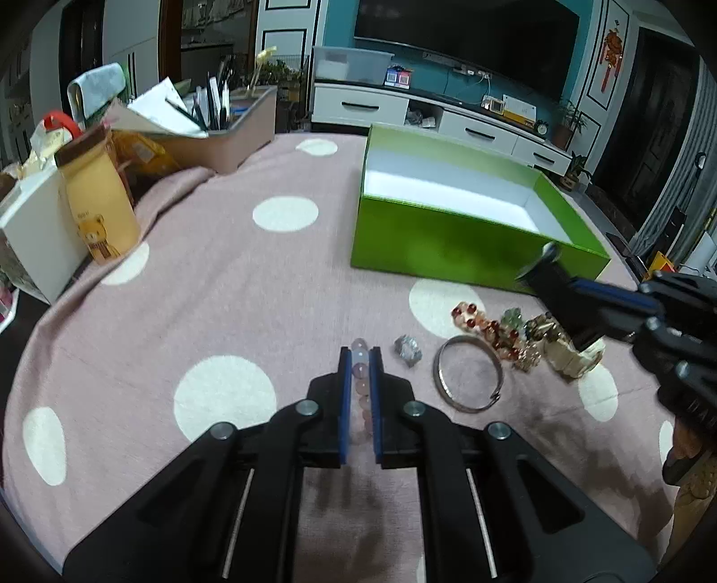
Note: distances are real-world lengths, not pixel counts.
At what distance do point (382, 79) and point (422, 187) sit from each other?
155.2 centimetres

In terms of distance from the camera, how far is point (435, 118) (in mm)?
1590

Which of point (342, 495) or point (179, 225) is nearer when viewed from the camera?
point (342, 495)

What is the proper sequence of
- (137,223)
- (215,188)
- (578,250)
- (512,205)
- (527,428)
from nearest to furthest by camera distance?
(527,428) < (578,250) < (137,223) < (215,188) < (512,205)

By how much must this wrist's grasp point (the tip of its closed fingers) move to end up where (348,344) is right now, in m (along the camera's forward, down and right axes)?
(0.064, 0.008, -0.007)

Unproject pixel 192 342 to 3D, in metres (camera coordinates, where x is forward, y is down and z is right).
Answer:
(0.174, 0.043, -0.122)

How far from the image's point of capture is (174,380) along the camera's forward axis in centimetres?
15.2

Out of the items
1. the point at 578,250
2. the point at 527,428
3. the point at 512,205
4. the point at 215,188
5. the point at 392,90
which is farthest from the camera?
the point at 392,90

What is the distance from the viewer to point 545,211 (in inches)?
13.07

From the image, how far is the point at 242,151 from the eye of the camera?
1.148 ft

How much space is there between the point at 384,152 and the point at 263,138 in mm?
214

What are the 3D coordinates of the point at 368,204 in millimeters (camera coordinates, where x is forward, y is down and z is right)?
(195, -58, 7)

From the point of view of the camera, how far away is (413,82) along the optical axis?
1.590m

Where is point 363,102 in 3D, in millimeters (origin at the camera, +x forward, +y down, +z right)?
(1471, -1150, 29)

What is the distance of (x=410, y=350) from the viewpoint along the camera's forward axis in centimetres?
18.4

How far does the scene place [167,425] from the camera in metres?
0.130

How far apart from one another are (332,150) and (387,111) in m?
1.429

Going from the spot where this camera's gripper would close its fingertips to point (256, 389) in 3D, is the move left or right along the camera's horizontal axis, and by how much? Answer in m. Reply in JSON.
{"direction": "left", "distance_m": 0.066}

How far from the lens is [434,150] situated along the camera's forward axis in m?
0.344

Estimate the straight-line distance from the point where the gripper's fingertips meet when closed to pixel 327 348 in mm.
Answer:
64

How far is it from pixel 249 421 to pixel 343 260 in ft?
0.521

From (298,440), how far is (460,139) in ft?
6.577

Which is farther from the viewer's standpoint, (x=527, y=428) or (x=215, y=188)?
(x=215, y=188)

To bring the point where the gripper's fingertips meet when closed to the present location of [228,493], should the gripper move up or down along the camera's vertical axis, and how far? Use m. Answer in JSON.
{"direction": "down", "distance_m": 0.016}

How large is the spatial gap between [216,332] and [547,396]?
0.271 meters

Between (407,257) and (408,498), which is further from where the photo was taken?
(407,257)

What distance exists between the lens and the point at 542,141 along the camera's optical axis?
1.528 m
